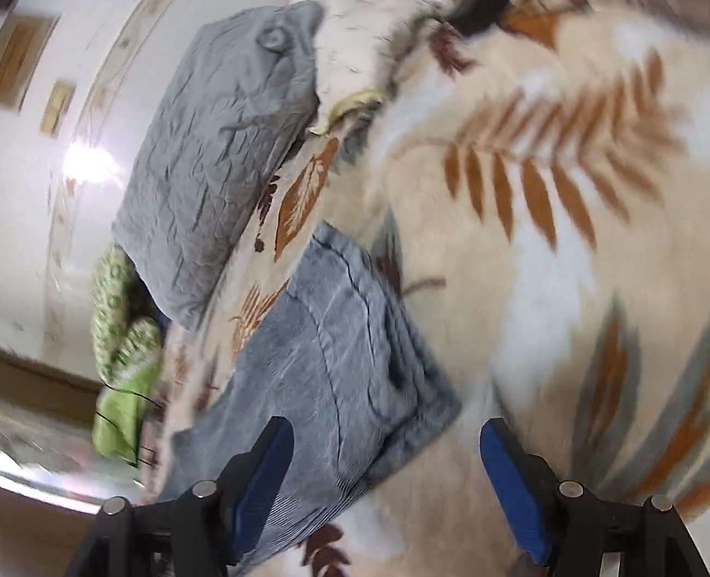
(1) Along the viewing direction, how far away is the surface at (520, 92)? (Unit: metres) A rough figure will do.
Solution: 0.18 metres
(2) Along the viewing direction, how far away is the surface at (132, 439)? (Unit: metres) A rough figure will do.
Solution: 0.72 metres
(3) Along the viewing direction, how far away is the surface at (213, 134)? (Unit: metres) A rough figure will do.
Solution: 0.47 metres
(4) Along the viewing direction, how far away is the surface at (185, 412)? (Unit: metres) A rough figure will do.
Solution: 0.54 metres
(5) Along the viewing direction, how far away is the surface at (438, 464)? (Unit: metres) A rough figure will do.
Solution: 0.14 metres
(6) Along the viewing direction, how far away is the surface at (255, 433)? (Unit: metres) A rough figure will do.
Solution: 0.26 metres
